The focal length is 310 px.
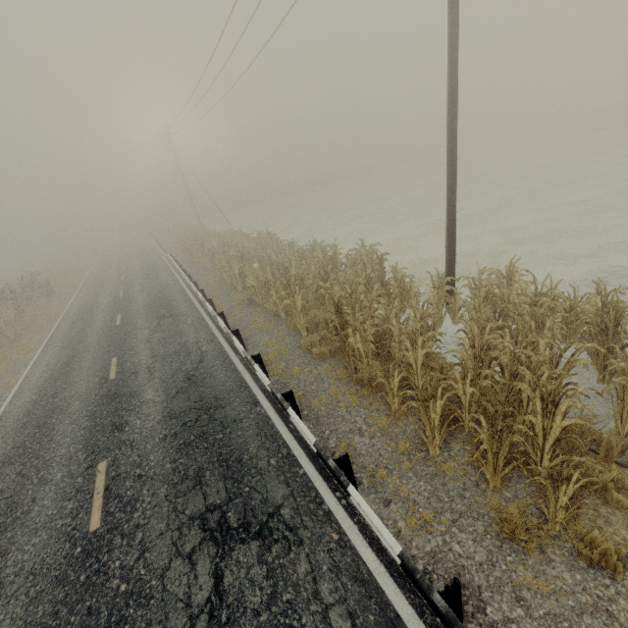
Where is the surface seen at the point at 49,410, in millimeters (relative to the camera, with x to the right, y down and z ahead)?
(-8060, 2946, 9570)

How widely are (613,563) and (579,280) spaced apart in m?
9.21

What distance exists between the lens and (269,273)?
44.2 feet

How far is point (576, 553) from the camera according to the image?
3893mm

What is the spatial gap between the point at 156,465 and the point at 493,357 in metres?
6.91

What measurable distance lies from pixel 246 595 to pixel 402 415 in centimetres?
391

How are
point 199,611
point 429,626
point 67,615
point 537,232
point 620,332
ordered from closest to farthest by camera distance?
point 429,626, point 199,611, point 67,615, point 620,332, point 537,232

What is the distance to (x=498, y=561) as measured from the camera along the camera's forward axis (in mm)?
4004

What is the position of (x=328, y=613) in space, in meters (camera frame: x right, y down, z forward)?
(0.17, 3.62, 3.79)

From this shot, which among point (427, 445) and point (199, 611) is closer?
point (199, 611)

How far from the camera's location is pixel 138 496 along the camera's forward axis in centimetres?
591

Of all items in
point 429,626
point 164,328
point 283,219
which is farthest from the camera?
point 283,219

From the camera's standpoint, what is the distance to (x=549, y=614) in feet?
11.5

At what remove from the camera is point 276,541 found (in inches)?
184

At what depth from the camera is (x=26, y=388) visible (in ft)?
38.0

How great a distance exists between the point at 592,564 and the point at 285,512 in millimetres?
4000

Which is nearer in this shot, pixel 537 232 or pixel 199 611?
pixel 199 611

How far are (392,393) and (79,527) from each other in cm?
621

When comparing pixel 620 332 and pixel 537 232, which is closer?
pixel 620 332

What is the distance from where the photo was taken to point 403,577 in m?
4.04

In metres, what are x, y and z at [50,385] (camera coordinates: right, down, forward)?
(-9.37, 2.53, 11.17)
